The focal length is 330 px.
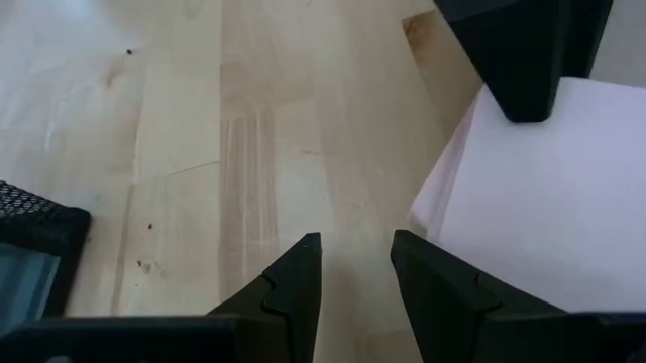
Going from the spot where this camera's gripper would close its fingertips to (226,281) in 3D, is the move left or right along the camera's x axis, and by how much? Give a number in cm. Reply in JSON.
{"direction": "left", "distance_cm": 5.0}

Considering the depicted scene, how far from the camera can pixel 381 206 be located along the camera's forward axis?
0.122m

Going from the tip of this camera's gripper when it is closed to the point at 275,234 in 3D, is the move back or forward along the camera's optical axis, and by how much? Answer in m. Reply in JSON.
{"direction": "forward", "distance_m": 0.025}

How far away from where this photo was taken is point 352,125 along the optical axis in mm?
138

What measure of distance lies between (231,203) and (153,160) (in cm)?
5.3

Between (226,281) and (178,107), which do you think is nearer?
(226,281)

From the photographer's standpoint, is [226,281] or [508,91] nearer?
[508,91]

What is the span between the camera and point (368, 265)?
115mm

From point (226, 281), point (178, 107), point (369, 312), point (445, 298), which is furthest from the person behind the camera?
point (178, 107)

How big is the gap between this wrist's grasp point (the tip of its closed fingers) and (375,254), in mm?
12

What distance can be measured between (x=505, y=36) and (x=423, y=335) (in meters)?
0.075

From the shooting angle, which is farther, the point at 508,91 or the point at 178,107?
the point at 178,107

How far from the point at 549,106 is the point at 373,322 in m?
0.081

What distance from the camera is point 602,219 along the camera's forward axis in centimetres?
7.3

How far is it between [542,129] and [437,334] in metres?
0.057

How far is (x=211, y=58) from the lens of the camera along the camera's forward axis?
18.1 cm

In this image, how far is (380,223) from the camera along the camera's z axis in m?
0.120

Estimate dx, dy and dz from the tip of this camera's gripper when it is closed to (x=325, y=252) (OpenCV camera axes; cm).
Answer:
(-1.0, 0.6, 1.1)

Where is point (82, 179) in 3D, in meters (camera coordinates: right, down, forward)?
(-0.128, -0.003, 0.170)

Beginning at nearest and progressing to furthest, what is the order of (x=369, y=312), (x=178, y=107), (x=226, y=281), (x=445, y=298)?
(x=445, y=298)
(x=369, y=312)
(x=226, y=281)
(x=178, y=107)

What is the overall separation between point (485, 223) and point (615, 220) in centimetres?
2.6

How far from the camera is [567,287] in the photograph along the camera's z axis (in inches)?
2.88

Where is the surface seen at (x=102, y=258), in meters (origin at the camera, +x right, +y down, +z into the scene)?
(-0.103, 0.034, 0.149)

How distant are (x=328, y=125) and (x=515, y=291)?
0.097 meters

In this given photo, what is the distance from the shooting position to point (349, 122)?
0.458ft

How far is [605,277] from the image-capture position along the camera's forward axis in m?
0.071

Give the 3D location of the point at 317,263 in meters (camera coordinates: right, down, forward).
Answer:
(-0.002, 0.021, 0.087)
